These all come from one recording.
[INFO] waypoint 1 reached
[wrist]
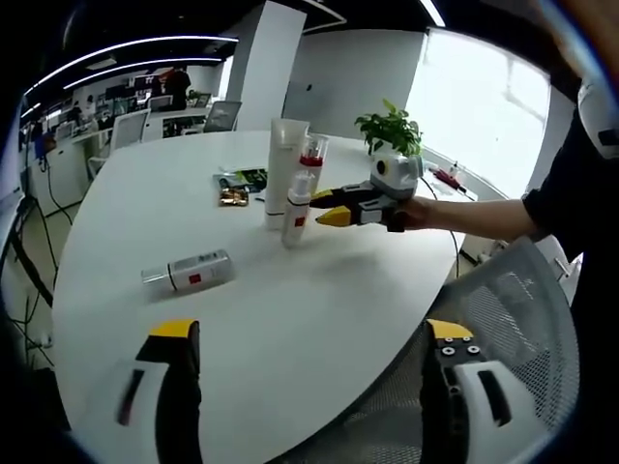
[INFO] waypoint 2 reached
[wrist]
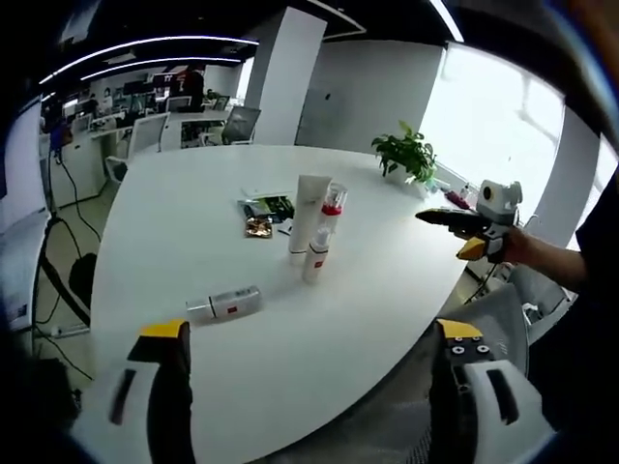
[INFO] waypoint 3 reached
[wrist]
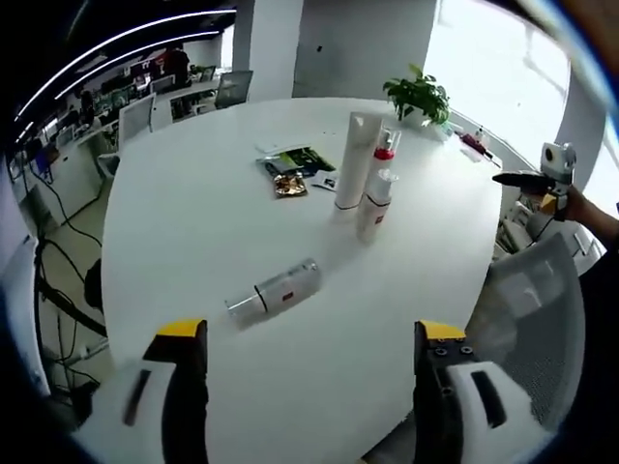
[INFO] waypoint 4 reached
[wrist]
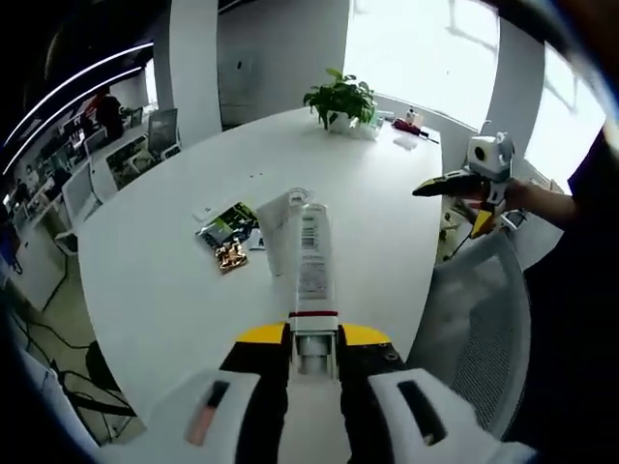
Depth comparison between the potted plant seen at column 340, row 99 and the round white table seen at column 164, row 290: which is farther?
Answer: the potted plant
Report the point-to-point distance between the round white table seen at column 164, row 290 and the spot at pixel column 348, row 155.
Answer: about 80.5 centimetres
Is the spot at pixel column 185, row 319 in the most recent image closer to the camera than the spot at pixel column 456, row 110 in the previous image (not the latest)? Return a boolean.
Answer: true
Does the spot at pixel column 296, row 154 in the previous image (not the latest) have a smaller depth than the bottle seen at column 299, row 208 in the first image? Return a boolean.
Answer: false
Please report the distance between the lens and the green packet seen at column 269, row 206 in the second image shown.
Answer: about 56.0 centimetres
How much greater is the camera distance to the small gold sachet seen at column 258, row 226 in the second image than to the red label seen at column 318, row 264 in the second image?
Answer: about 12.1 centimetres
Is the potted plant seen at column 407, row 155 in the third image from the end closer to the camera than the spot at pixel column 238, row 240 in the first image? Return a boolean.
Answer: false
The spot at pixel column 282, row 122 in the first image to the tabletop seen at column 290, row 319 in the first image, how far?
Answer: about 25.5 centimetres
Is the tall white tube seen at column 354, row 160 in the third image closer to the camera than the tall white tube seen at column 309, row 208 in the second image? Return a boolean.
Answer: true
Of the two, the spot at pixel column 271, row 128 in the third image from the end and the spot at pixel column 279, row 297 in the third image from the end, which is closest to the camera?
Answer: the spot at pixel column 279, row 297 in the third image from the end
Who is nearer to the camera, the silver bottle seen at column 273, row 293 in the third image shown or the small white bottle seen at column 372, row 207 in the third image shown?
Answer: the silver bottle
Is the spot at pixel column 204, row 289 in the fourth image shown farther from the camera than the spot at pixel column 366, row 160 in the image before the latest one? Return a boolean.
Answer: true
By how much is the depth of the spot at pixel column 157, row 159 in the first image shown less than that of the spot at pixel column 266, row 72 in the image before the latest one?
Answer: 157.0 centimetres
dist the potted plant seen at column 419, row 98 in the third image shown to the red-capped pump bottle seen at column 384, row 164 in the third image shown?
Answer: about 85.2 centimetres
